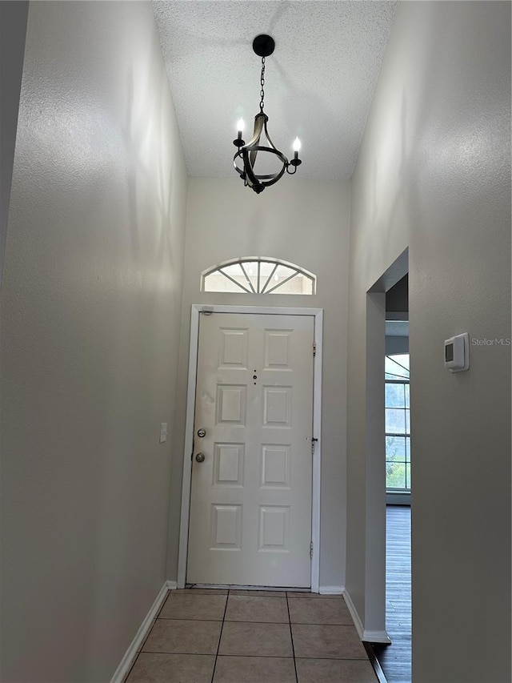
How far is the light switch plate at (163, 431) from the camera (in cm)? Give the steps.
Edges: (164, 422), (163, 443)
Actual size ≈ 13.5 cm
Size in pixels = √((164 - 163)² + (443 - 422)²) = 21 px
Focal length ≈ 470 px
Distance from the camera = focal length · actual size / size in pixels = 470 · 13.5 / 21 = 302.1 cm
